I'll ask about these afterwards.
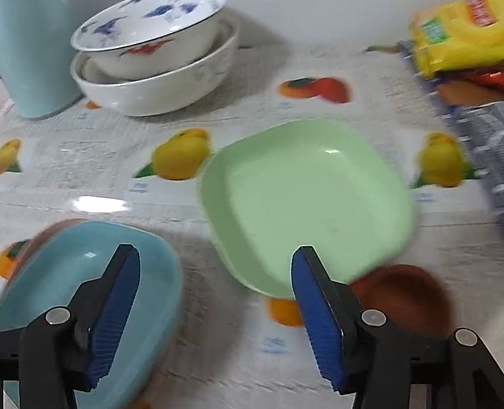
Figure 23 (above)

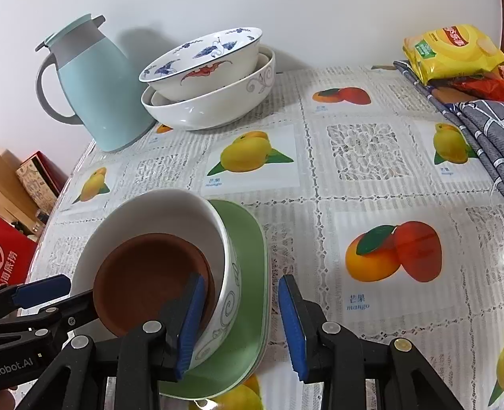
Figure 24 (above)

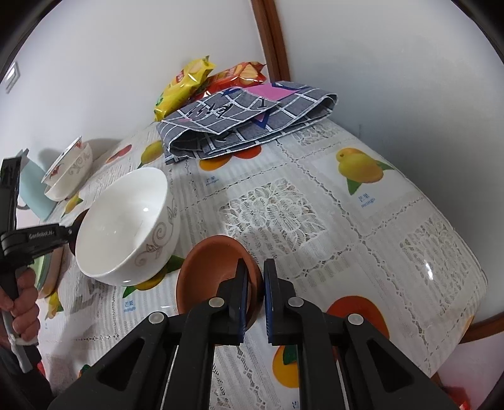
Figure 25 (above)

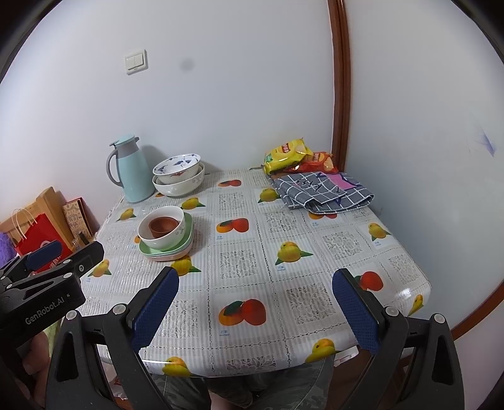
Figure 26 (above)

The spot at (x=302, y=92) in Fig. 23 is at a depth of 34.9 cm.
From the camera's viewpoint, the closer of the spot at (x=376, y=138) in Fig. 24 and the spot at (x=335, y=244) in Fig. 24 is the spot at (x=335, y=244) in Fig. 24.
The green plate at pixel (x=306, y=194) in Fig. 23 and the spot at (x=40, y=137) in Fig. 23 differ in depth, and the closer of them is the green plate at pixel (x=306, y=194) in Fig. 23.
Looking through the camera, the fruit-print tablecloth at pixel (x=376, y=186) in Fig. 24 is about 20.4 cm away.
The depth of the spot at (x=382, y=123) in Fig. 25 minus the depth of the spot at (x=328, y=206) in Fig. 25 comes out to 11.3 cm.
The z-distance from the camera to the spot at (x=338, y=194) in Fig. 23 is 26.3 cm.
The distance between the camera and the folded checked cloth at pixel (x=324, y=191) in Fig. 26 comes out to 55.9 cm.
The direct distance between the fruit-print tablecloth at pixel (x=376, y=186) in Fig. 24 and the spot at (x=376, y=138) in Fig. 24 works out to 7.2 cm.
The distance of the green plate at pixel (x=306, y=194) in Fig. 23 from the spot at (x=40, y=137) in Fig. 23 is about 31.9 cm.
